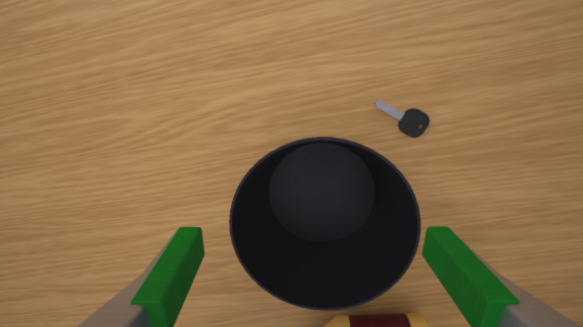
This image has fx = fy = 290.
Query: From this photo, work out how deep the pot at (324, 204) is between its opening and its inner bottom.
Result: 73 mm
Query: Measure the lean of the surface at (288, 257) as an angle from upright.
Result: 13 degrees
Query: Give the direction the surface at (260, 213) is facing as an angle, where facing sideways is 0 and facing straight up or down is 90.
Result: 13 degrees
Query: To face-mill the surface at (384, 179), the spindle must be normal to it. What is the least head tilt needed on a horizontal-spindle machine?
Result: 13 degrees
